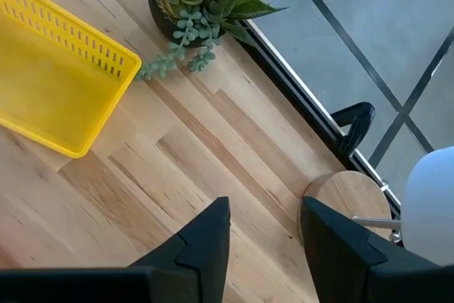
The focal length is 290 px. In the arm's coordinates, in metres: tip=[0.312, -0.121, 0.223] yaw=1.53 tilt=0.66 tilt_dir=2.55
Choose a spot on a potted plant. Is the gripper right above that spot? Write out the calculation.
Potted plant: pixel (194, 21)
Where the gripper would land: (168, 212)
Error right in the image ≈ 0.005 m
Error up in the image ≈ 0.199 m
Image right, in the arm's axes = (cos(yaw), sin(yaw)) = (cos(1.53), sin(1.53)) = (0.041, 0.999)
Image up, in the arm's axes = (-sin(yaw), cos(yaw)) = (-0.999, 0.041)
Move = error right × image right + error up × image up = 0.005 × (0.041, 0.999) + 0.199 × (-0.999, 0.041) = (-0.199, 0.013) m
Target = tip + move = (0.312, -0.121) + (-0.199, 0.013) = (0.113, -0.108) m
Length of the move = √((-0.199)² + 0.013²) = 0.199 m
Lined up (within 0.02 m)? 0.199 ≥ 0.02, so no
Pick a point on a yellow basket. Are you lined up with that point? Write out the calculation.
Yellow basket: pixel (45, 73)
Where the gripper would land: (168, 212)
Error right in the image ≈ -0.136 m
Error up in the image ≈ 0.140 m
Image right, in the arm's axes = (cos(yaw), sin(yaw)) = (cos(1.53), sin(1.53)) = (0.041, 0.999)
Image up, in the arm's axes = (-sin(yaw), cos(yaw)) = (-0.999, 0.041)
Move = error right × image right + error up × image up = -0.136 × (0.041, 0.999) + 0.140 × (-0.999, 0.041) = (-0.145, -0.130) m
Target = tip + move = (0.312, -0.121) + (-0.145, -0.130) = (0.167, -0.251) m
Length of the move = √((-0.145)² + (-0.130)²) = 0.195 m
Lined up (within 0.02 m)? 0.195 ≥ 0.02, so no
